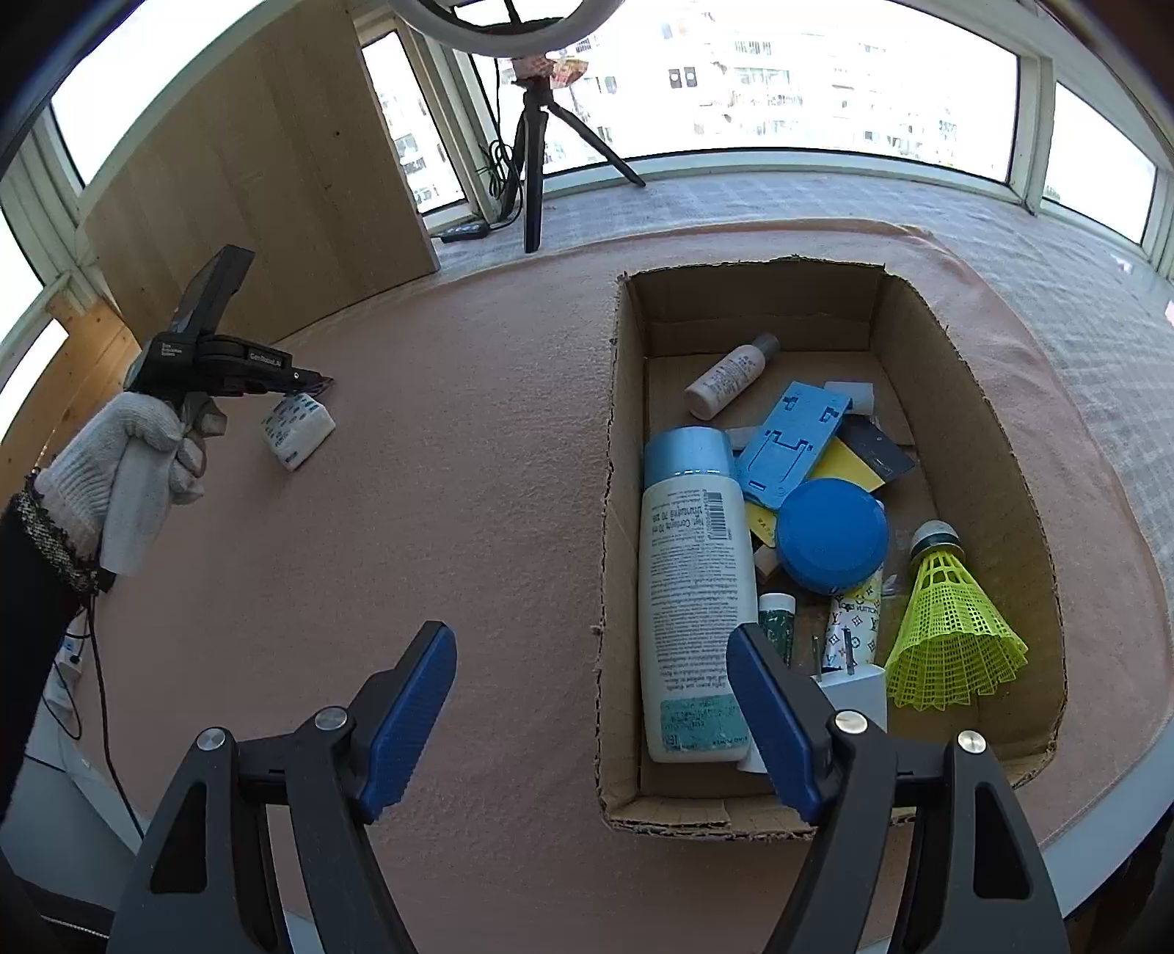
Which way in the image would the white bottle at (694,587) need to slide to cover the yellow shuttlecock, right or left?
Right
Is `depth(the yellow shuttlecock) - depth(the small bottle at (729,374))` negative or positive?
Negative
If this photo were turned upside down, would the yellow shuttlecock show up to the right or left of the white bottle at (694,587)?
Left
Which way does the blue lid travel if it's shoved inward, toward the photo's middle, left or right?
Left
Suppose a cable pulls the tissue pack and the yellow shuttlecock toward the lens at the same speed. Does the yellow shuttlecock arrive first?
Yes
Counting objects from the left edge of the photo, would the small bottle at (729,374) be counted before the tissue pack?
No
